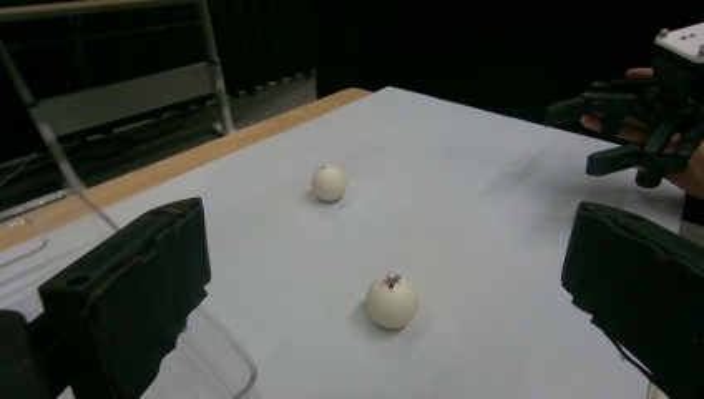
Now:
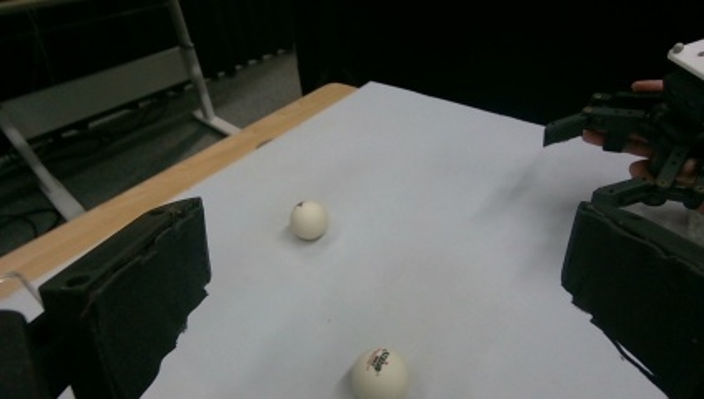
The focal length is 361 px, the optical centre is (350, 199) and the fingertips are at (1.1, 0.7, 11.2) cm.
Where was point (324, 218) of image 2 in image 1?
[344, 183]
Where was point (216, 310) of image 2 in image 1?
[240, 253]
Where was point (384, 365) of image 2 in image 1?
[396, 284]
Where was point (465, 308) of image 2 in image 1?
[472, 261]
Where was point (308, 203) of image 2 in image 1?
[329, 167]
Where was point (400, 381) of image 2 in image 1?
[411, 301]
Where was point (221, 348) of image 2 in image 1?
[244, 282]
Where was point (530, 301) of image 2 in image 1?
[532, 260]
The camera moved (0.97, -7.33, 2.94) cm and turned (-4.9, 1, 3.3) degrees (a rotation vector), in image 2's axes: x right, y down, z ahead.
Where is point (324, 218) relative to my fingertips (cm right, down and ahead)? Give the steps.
In image 1: (344, 183)
Lens distortion: small
With the camera's turn undone = (344, 183) rotated by (4.9, -1, -3.3) degrees = (336, 152)
Shift in y = 152 − 218 = -66 px
Pixels from centre = 152 − 199 = -47 px
Depth = (focal length × move down − pixels from centre × move ahead) / shift = (361 × (-7.33) − (-47) × 2.94) / (-66) = (-2646.13 − (-138.18)) / (-66) = -2507.95 / (-66) = 38.0 cm
Right of the camera = (x − centre x) × depth / focal length = (324 − 350) × 38.0 / 361 = -2.7 cm
Down from the camera = (y − centre y) × depth / focal length = (218 − 199) × 38.0 / 361 = 2.0 cm
Offset = (right, down, depth) − fingertips = (-2.7, 2.0, 38.0) − (1.1, 0.7, 11.2) = (-3.8, 1.3, 26.8) cm
Between the fingers? no
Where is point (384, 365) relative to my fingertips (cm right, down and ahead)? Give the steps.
In image 1: (396, 284)
Lens distortion: small
With the camera's turn undone = (396, 284) rotated by (4.9, -1, -3.3) degrees = (393, 249)
Shift in y = 249 − 365 = -116 px
Pixels from centre = 249 − 199 = 50 px
Depth = (focal length × move down − pixels from centre × move ahead) / shift = (361 × (-7.33) − 50 × 2.94) / (-116) = (-2646.13 − 147) / (-116) = -2793.13 / (-116) = 24.1 cm
Right of the camera = (x − centre x) × depth / focal length = (384 − 350) × 24.1 / 361 = 2.3 cm
Down from the camera = (y − centre y) × depth / focal length = (365 − 199) × 24.1 / 361 = 11.1 cm
Offset = (right, down, depth) − fingertips = (2.3, 11.1, 24.1) − (1.1, 0.7, 11.2) = (1.2, 10.4, 12.9) cm
Between the fingers? no
